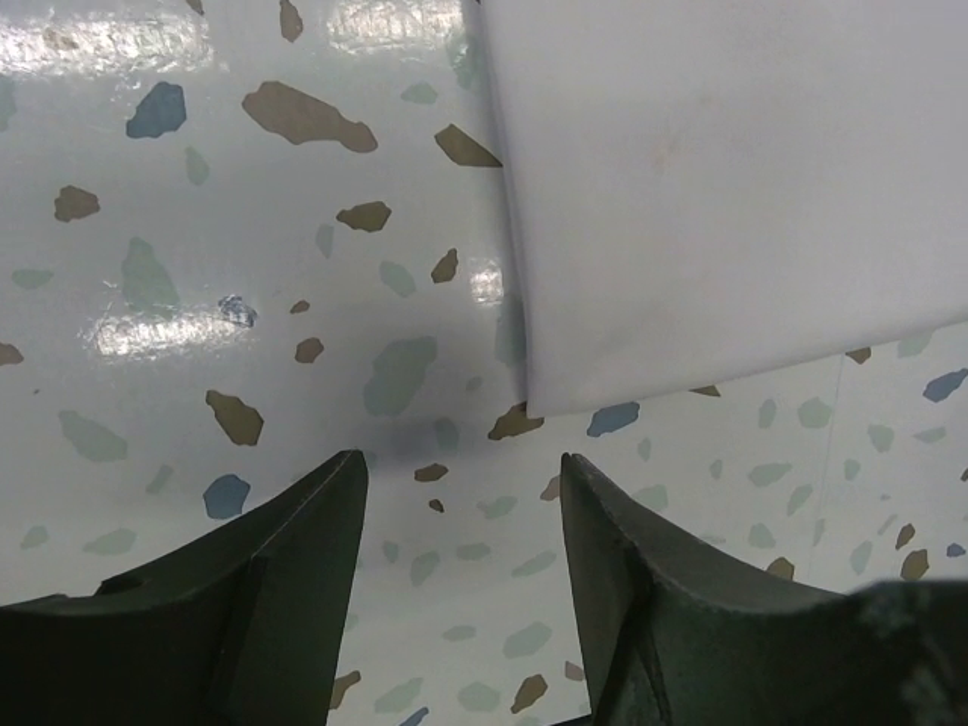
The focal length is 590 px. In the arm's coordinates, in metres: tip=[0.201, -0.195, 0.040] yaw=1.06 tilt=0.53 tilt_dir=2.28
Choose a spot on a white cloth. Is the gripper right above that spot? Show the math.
White cloth: pixel (737, 173)
Where the gripper would land: (444, 413)
Offset right in the image ~ 0.086 m
Offset up in the image ~ 0.069 m
Image right, in the arm's axes = (cos(yaw), sin(yaw)) = (cos(1.06), sin(1.06)) = (0.489, 0.872)
Image up, in the arm's axes = (-sin(yaw), cos(yaw)) = (-0.872, 0.489)
Move = offset right * image right + offset up * image up = 0.086 * (0.489, 0.872) + 0.069 * (-0.872, 0.489) = (-0.018, 0.109) m
Goal = tip + move = (0.201, -0.195) + (-0.018, 0.109) = (0.183, -0.086) m
Distance to move = sqrt((-0.018)**2 + 0.109**2) = 0.110 m
Lined up (within 0.02 m)? 0.110 >= 0.02, so no
